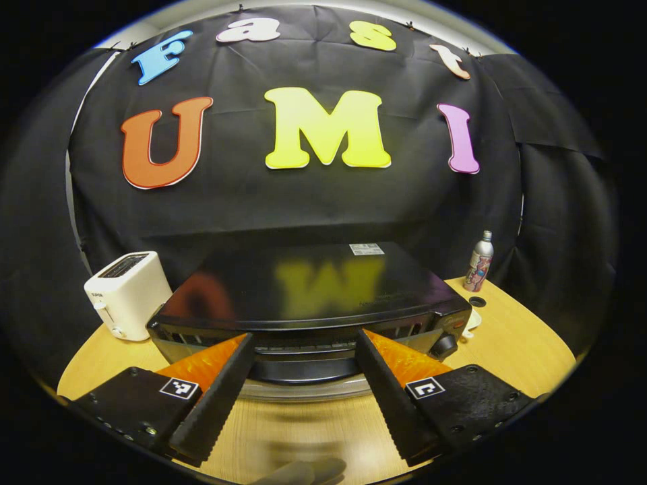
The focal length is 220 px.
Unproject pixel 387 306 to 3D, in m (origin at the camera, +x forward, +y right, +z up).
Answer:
(0.168, 0.054, -0.061)

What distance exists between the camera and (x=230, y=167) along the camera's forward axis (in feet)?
1.47

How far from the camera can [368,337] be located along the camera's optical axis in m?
0.13

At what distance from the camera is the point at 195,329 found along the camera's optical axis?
135 millimetres

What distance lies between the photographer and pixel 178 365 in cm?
7.7

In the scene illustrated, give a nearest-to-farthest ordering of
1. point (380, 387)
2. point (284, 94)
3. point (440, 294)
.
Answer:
point (380, 387)
point (440, 294)
point (284, 94)

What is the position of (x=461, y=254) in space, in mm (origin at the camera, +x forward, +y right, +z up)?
(635, 478, -43)

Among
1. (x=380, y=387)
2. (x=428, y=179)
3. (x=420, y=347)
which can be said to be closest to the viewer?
(x=380, y=387)

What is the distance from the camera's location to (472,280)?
1.479ft

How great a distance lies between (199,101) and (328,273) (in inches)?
22.80

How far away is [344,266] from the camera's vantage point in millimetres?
253

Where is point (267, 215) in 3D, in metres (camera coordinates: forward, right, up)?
(0.491, -0.130, 0.074)

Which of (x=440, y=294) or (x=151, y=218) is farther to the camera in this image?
(x=151, y=218)

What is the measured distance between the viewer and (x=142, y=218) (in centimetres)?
42.1

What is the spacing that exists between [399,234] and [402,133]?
325mm

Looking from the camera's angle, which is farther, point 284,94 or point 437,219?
point 437,219

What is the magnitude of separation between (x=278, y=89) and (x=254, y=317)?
58.0 cm

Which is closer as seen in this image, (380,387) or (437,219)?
(380,387)

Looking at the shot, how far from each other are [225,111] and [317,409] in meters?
0.69

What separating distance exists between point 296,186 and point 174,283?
1.468 ft

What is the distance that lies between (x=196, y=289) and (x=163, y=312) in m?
0.05

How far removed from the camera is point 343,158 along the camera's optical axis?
19.40 inches

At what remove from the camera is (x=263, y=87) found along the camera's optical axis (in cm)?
40.3
